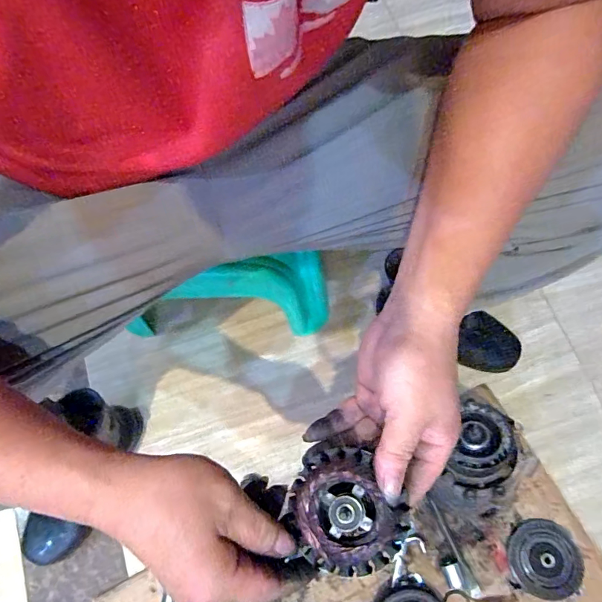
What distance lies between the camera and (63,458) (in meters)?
0.23

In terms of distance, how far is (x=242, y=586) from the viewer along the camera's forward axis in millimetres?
224

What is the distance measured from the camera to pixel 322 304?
73.6 cm

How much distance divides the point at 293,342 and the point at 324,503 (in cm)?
48.1

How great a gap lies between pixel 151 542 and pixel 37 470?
0.07m

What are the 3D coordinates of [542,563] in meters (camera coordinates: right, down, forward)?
(0.356, 0.387, 0.601)

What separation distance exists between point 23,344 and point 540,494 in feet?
2.37

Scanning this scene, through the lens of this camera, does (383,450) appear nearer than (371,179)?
Yes

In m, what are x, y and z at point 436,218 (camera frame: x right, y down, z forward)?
(0.089, -0.053, 0.290)

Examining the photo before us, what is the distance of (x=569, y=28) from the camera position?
0.888 ft

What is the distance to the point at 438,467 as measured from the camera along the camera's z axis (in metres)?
0.28

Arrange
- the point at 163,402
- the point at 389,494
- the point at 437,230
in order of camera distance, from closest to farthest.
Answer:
the point at 389,494 → the point at 437,230 → the point at 163,402

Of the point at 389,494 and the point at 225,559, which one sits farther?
the point at 389,494

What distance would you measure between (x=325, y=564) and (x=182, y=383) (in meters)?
0.52

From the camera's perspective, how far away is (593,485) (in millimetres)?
675

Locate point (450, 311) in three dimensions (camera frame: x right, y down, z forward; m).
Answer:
(0.094, 0.007, 0.273)

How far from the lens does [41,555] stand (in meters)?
0.61

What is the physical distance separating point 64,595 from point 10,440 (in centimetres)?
57.2

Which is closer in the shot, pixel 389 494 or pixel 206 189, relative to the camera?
pixel 389 494

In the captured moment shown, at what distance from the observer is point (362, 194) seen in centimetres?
38.4

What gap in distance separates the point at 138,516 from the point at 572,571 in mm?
674

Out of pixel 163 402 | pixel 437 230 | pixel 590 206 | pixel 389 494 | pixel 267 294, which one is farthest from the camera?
pixel 163 402

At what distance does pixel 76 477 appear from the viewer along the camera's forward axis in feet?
0.73
